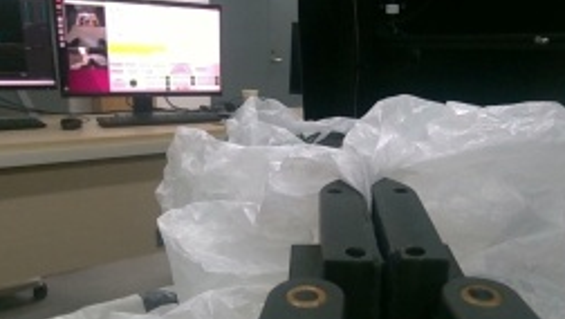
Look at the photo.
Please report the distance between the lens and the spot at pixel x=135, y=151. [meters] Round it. 1.55
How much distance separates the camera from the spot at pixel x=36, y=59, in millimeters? 1708
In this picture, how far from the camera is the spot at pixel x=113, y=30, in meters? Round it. 1.80
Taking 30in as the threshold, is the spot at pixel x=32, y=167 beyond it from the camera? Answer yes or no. Yes
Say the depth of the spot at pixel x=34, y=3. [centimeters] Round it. 168
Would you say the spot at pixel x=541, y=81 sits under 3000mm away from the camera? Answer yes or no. Yes
